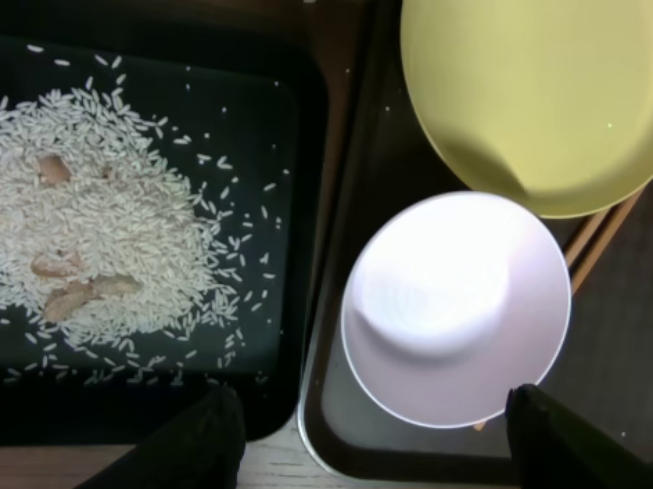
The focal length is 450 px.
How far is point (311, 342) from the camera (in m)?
0.253
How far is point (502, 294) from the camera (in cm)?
26.4
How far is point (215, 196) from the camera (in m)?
0.230
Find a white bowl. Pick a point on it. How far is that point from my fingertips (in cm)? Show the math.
Where the fingertips would meet: at (367, 409), depth ≈ 9.5 cm
White bowl: at (456, 304), depth ≈ 26.6 cm
Ahead = object depth - fingertip depth = 26.6 - 9.5 = 17.1 cm
Right of the fingertips ≈ 5.1 cm
Down from the fingertips ≈ -0.2 cm
Straight-line distance = sqrt(ahead^2 + right^2 + down^2) = sqrt(17.1^2 + 5.1^2 + (-0.2)^2) = 17.8 cm
